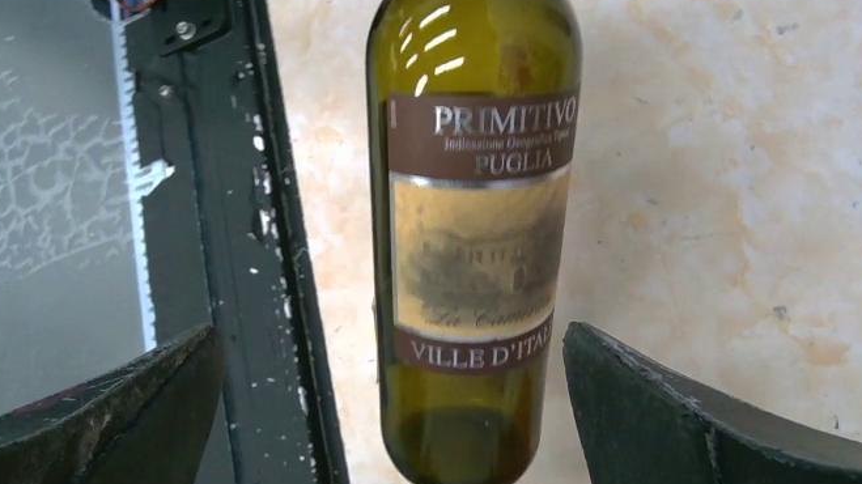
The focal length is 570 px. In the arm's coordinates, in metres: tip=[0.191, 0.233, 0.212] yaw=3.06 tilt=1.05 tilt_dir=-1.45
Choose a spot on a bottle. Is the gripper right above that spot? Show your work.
Bottle: at (472, 42)
Going straight down, the gripper lands at: (448, 336)
Offset right in the picture ≈ 0.019 m
Offset up in the picture ≈ 0.087 m
Picture right, in the arm's axes = (cos(yaw), sin(yaw)) = (cos(3.06), sin(3.06)) = (-0.997, 0.082)
Picture up, in the arm's axes = (-sin(yaw), cos(yaw)) = (-0.082, -0.997)
Move = offset right * picture right + offset up * picture up = 0.019 * (-0.997, 0.082) + 0.087 * (-0.082, -0.997) = (-0.026, -0.085) m
New position = tip + move = (0.191, 0.233) + (-0.026, -0.085) = (0.165, 0.148) m
Length of the move = sqrt((-0.026)^2 + (-0.085)^2) = 0.089 m
Lined up (within 0.02 m)? 0.089 >= 0.02, so no
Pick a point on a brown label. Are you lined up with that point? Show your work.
Brown label: at (476, 181)
Going straight down, the gripper lands at: (448, 336)
Offset right in the picture ≈ 0.016 m
Offset up in the picture ≈ 0.048 m
Picture right, in the arm's axes = (cos(yaw), sin(yaw)) = (cos(3.06), sin(3.06)) = (-0.997, 0.082)
Picture up, in the arm's axes = (-sin(yaw), cos(yaw)) = (-0.082, -0.997)
Move = offset right * picture right + offset up * picture up = 0.016 * (-0.997, 0.082) + 0.048 * (-0.082, -0.997) = (-0.020, -0.047) m
New position = tip + move = (0.191, 0.233) + (-0.020, -0.047) = (0.171, 0.186) m
Length of the move = sqrt((-0.020)^2 + (-0.047)^2) = 0.051 m
Lined up (within 0.02 m)? 0.051 >= 0.02, so no
